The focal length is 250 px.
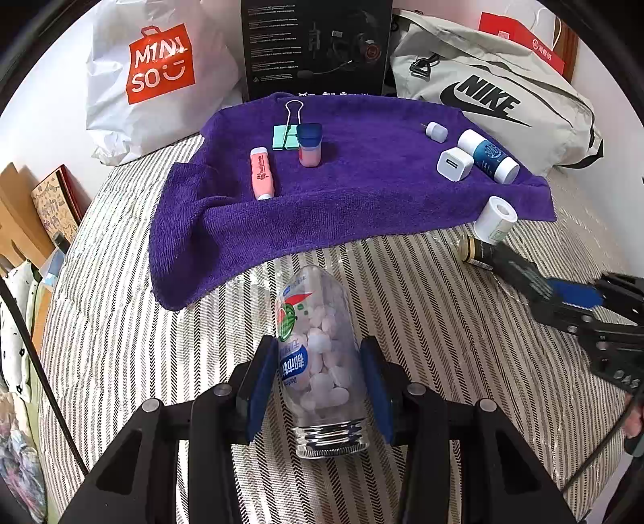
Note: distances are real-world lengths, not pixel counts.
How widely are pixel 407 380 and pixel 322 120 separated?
296 mm

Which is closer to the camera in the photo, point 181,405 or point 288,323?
point 181,405

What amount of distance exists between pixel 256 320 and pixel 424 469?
0.112m

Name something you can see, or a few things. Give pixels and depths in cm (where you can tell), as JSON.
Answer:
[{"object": "pink marker", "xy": [262, 173], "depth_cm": 18.0}, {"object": "purple towel", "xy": [362, 202], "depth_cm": 14.0}, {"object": "Miniso bag", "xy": [157, 69]}, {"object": "pink jar", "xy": [309, 147], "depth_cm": 18.3}, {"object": "clear candy bottle", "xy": [318, 355]}, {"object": "white charger", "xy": [455, 163], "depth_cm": 18.9}]

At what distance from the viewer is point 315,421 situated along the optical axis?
83mm

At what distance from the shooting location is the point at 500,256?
13.3 cm

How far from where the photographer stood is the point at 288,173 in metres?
0.199

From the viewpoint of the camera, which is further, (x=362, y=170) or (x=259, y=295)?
(x=362, y=170)

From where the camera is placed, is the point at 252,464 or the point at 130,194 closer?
the point at 252,464

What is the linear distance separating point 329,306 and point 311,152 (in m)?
0.145

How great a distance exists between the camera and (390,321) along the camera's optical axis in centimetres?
13.4

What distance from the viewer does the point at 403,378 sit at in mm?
78

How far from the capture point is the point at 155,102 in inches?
7.34

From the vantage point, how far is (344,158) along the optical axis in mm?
213

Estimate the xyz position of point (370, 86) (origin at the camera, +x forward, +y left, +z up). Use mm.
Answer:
(294, -82, 303)

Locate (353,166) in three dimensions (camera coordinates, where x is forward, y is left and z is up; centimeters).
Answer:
(20.5, -3.1, 10.2)

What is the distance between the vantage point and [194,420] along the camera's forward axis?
0.185 ft
